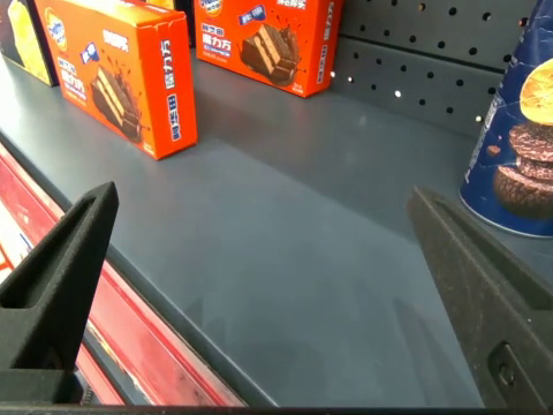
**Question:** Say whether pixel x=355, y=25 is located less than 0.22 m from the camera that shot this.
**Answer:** no

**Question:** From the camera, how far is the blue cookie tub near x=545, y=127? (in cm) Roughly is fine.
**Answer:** I'd estimate 23 cm.

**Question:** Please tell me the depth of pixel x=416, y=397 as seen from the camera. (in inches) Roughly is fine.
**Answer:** The camera is 7 in from pixel x=416, y=397.

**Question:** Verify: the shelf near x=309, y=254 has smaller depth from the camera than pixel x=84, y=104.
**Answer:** yes

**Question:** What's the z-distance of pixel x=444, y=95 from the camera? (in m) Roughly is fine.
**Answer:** Close to 0.37 m.

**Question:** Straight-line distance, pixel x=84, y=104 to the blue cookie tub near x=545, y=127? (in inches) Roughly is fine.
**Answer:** I'd say 14 in.

